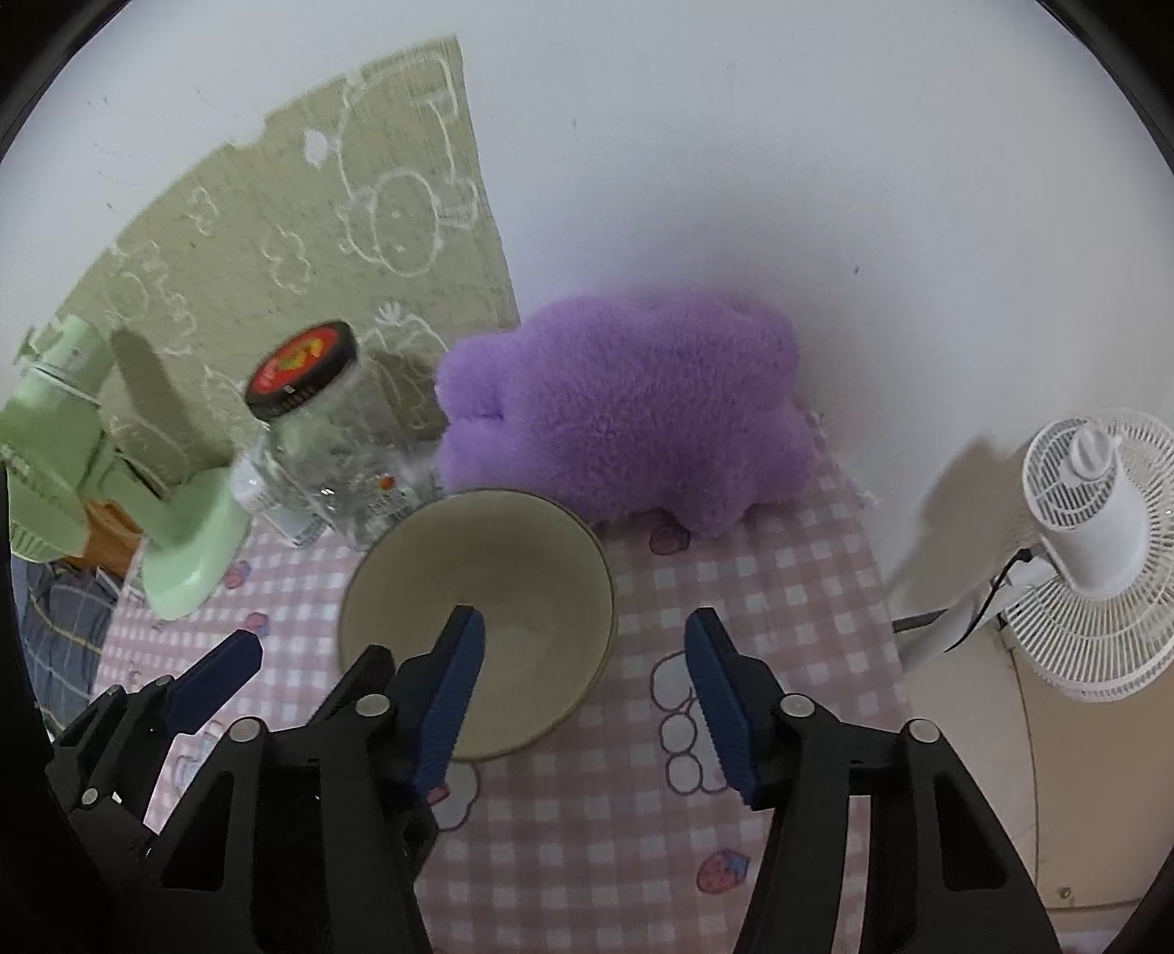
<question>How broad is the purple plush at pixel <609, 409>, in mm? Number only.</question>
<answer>118</answer>
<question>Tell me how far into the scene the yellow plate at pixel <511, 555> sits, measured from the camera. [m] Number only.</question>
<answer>0.214</answer>
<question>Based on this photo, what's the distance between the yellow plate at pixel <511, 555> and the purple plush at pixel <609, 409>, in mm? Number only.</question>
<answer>86</answer>
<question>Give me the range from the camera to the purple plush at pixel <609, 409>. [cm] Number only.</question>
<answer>22.0</answer>
